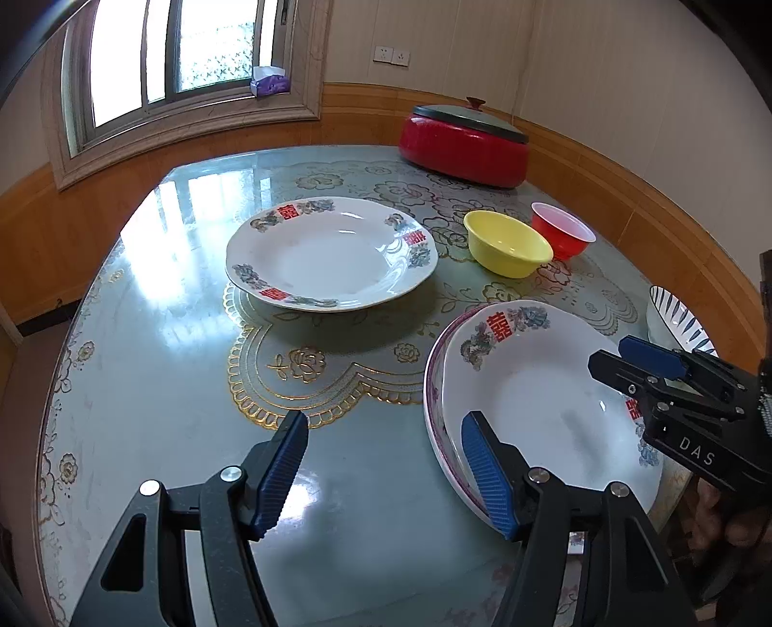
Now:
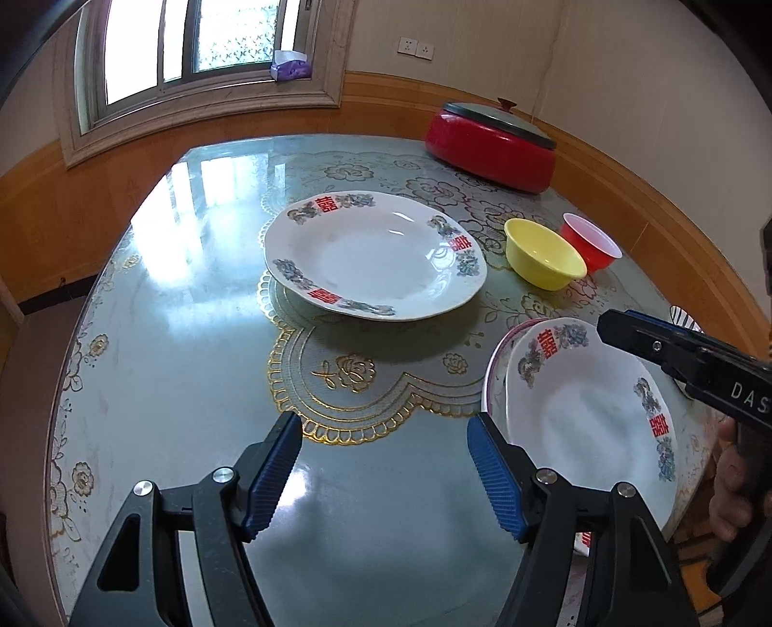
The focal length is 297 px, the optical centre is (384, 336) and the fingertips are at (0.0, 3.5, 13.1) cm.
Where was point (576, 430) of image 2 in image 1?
[538, 414]
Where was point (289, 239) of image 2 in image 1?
[250, 246]
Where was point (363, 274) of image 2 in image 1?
[319, 273]
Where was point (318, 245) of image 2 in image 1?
[278, 250]
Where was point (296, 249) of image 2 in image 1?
[257, 255]
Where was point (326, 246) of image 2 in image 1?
[287, 250]
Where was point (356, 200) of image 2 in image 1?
[317, 206]
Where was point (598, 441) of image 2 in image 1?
[565, 425]
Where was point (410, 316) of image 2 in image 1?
[351, 306]
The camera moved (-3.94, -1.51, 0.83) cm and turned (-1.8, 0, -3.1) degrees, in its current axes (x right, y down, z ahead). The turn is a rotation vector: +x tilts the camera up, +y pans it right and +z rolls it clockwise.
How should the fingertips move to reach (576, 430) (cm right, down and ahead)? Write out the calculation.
Match in image 1: (538, 414)
Lens distortion: too large to triangulate
Estimated depth ~ 19.9 cm
Right of the camera ~ 15.9 cm
Down from the camera ~ 7.8 cm
From the fingertips = (right, down, depth) - fingertips = (15.9, 7.8, 19.9) - (0.0, 3.5, 13.1) = (15.9, 4.3, 6.8) cm
If I closed now, would that point be between the fingertips? no
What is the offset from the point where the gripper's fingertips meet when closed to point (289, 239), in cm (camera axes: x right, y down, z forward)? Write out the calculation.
Match in image 1: (250, 246)
Lens distortion: too large to triangulate
Estimated depth ~ 25.2 cm
Right of the camera ~ -8.7 cm
Down from the camera ~ -8.9 cm
From the fingertips = (right, down, depth) - fingertips = (-8.7, -8.9, 25.2) - (0.0, 3.5, 13.1) = (-8.7, -12.4, 12.1) cm
If I closed now, would that point be between the fingertips? no
